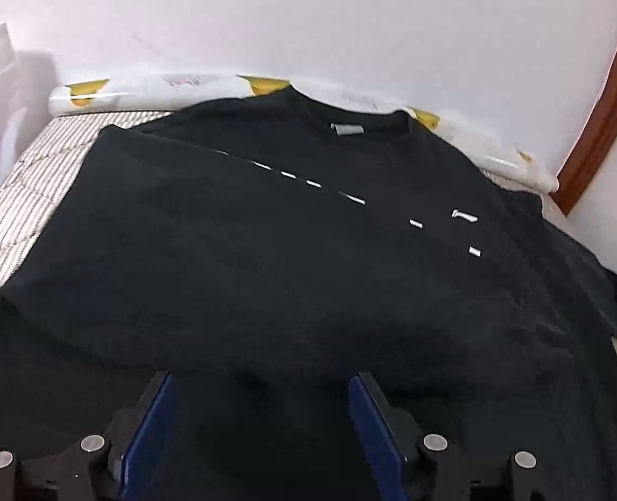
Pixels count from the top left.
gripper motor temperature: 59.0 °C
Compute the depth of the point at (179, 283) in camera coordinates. The camera depth at the point at (179, 283) is 0.180 m.
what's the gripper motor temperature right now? the gripper motor is at 59.0 °C.
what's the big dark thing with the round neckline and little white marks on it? it's a black long-sleeved top.
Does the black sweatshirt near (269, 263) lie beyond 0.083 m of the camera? Yes
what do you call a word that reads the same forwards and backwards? a palindrome
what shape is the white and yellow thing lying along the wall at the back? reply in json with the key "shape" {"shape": "long cylinder"}
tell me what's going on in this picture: a gripper is facing a piece of clothing laid out on a striped padded surface, with a patterned roll behind it by the wall.
